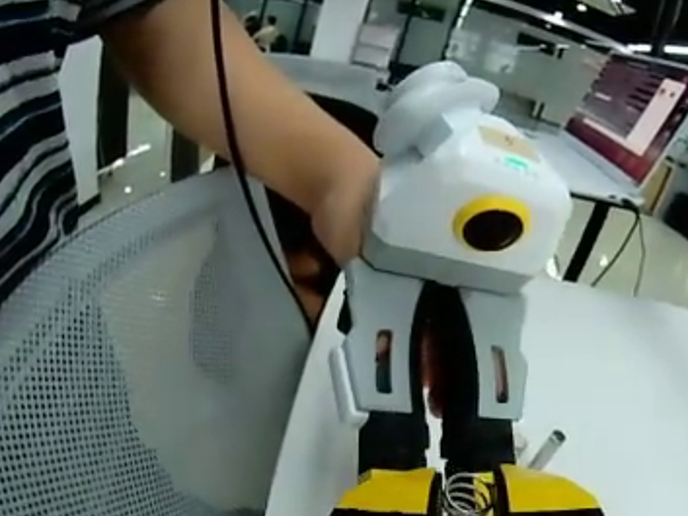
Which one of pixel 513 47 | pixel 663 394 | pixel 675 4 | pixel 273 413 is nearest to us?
pixel 273 413

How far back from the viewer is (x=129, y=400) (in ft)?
0.66

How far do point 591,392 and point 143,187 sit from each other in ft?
9.29

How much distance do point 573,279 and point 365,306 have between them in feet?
2.69

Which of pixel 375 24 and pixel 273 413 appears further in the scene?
pixel 375 24

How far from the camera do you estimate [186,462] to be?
22.4 cm

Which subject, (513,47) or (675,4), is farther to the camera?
(513,47)

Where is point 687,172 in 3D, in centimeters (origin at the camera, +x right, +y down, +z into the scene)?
(390.1, -114.1, 353.2)

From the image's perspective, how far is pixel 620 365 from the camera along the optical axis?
1.300 feet

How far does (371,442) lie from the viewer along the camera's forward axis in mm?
139

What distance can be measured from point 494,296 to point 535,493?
108 mm

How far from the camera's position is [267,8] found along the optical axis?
541.7cm

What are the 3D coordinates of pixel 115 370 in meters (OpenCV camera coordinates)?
(-0.129, 0.056, 0.196)

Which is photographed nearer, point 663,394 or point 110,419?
point 110,419

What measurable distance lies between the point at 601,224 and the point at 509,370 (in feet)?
2.52

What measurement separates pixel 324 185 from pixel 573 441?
299mm

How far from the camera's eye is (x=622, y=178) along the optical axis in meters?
0.54

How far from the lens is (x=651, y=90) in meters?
0.52

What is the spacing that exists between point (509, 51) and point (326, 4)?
8.830ft

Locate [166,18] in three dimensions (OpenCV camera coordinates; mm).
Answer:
(-134, -163, 233)

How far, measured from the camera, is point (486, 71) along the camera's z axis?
5141 mm

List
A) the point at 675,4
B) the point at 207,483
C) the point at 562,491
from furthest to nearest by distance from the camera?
the point at 675,4 → the point at 207,483 → the point at 562,491

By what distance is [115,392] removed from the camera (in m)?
0.19
